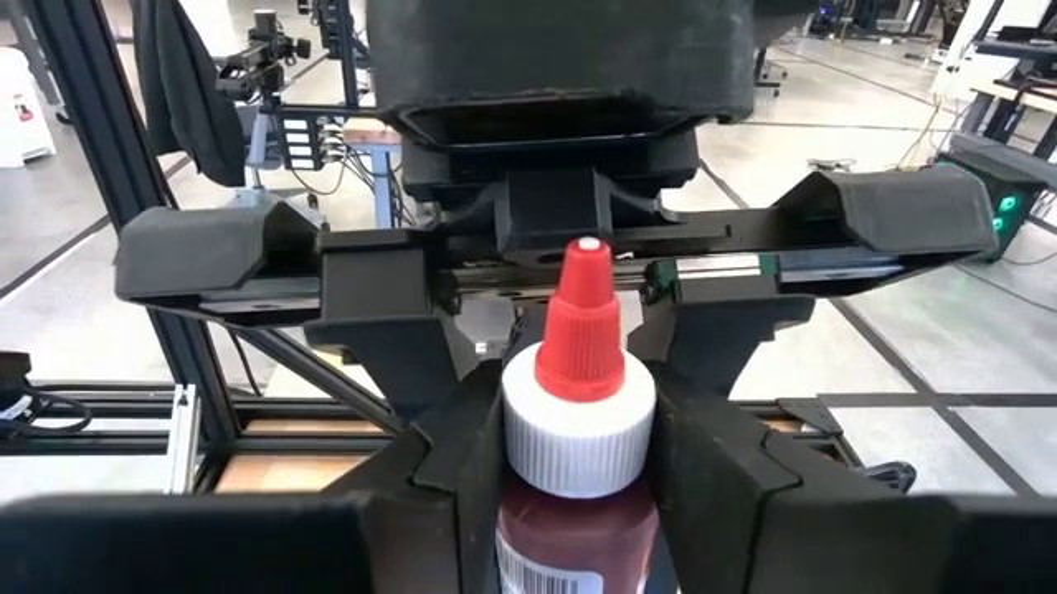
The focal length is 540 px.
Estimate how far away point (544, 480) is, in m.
0.087
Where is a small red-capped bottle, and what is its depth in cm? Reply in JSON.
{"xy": [578, 513], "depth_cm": 8.9}
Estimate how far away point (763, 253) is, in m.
0.123
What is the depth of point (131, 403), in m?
0.647
